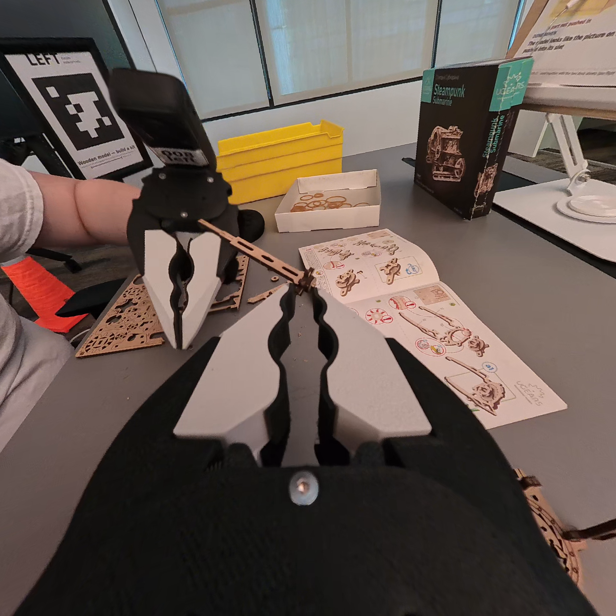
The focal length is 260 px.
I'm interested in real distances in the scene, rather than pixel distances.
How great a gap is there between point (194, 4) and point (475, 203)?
116.40 inches

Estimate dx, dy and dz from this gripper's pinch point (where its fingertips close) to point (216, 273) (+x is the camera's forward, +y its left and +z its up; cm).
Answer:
(6.7, 7.6, 1.6)

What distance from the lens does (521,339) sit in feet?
0.723

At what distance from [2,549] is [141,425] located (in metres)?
0.218

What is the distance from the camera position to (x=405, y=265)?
29.8cm

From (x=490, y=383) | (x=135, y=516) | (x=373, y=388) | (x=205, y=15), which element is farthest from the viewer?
(x=205, y=15)

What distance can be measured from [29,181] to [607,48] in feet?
2.165

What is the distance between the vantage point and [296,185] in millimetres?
554

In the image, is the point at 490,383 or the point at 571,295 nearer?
the point at 490,383

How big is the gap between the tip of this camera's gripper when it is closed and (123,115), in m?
0.155

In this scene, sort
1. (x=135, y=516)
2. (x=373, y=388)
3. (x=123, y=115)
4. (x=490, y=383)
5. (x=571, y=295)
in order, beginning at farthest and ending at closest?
(x=571, y=295) → (x=490, y=383) → (x=123, y=115) → (x=373, y=388) → (x=135, y=516)

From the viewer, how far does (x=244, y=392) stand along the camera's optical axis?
0.074m

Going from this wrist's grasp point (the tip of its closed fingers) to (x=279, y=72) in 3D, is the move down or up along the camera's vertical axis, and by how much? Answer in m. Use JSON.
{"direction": "up", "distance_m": 2.087}

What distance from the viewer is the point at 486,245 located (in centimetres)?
32.9

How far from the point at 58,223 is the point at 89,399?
0.282 meters

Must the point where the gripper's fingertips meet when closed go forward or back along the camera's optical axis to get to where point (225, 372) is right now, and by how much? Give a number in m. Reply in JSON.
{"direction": "back", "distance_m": 0.073}

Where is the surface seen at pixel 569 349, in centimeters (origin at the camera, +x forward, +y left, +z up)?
(20.7, -21.0, -3.3)

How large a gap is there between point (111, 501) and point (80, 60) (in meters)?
1.076

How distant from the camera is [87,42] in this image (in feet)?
2.220

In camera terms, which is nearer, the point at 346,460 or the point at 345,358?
the point at 345,358

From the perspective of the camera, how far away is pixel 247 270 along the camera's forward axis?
0.366 meters

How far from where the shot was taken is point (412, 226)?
1.286 ft

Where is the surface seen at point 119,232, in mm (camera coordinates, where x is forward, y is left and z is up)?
(391, 285, 115)

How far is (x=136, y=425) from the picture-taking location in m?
0.065

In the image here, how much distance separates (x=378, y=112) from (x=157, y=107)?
3069 millimetres

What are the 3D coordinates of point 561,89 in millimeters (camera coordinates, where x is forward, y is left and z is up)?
(268, -263, 227)
